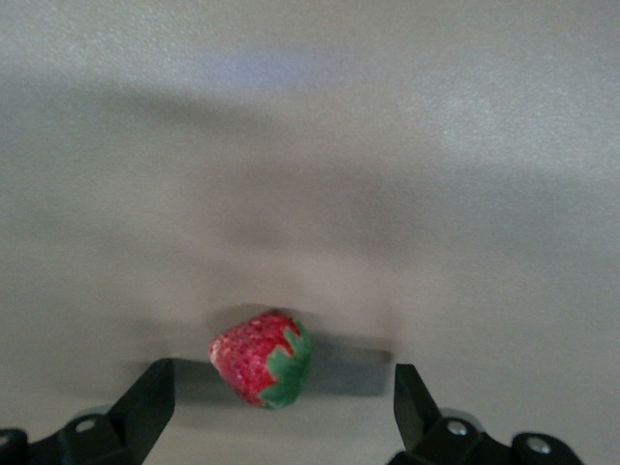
1. What's the tool-frame vertical offset between the gripper's line and the strawberry at [262, 357]? Tell me briefly.
Estimate: 2 centimetres up.
